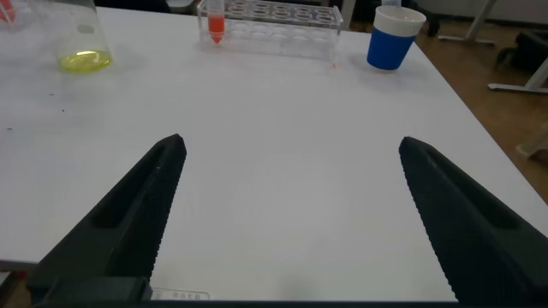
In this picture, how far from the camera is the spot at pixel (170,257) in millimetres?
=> 226
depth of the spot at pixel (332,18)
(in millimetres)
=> 495
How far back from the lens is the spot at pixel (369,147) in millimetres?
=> 344
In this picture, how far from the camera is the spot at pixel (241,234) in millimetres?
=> 246
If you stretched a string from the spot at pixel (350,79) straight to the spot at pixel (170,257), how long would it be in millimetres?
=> 380
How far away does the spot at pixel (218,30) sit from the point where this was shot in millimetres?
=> 476
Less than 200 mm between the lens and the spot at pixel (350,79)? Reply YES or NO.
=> NO
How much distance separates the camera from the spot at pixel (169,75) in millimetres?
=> 425
